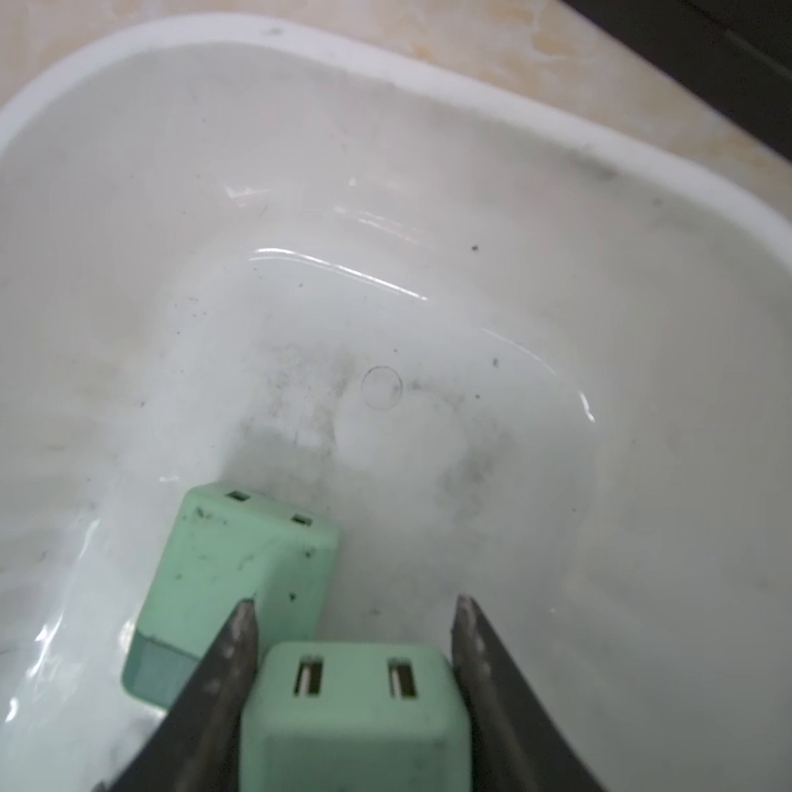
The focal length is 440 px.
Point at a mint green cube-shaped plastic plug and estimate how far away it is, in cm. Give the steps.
Pixel: (354, 713)
Endpoints: (241, 717), (468, 717)
Apparent size = 468 - 241 = 227 px
Actual size ≈ 3.7 cm
Distance = focal length * actual size / apparent size = 440 * 3.7 / 227 = 7.2 cm
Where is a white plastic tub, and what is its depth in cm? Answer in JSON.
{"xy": [275, 262], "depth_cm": 13.4}
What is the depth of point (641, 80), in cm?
14.6
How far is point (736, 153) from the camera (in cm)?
14.2
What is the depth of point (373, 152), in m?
0.10
